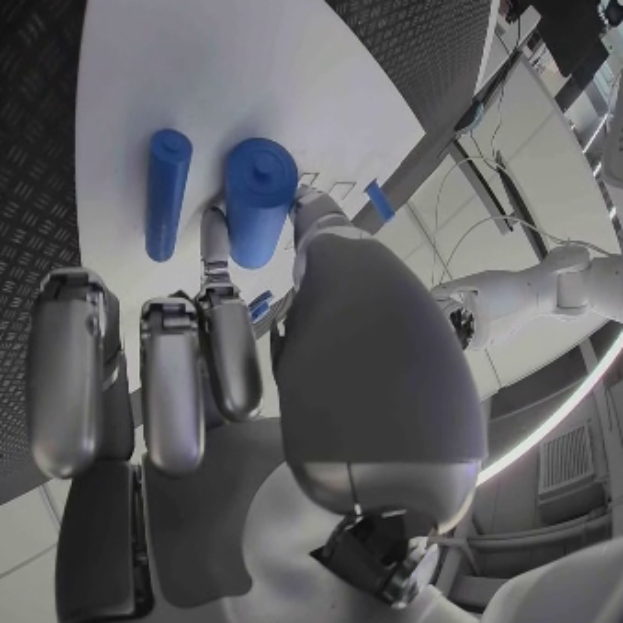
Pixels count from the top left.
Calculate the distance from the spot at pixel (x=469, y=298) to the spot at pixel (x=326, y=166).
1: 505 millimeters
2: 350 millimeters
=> 2
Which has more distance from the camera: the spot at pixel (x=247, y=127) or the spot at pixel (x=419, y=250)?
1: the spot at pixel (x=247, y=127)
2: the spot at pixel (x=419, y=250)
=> 2
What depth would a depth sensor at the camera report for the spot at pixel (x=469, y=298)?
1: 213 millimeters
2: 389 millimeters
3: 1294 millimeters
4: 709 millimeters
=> 2
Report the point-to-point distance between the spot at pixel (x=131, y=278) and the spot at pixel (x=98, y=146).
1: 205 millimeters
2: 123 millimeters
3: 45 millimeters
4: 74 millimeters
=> 4
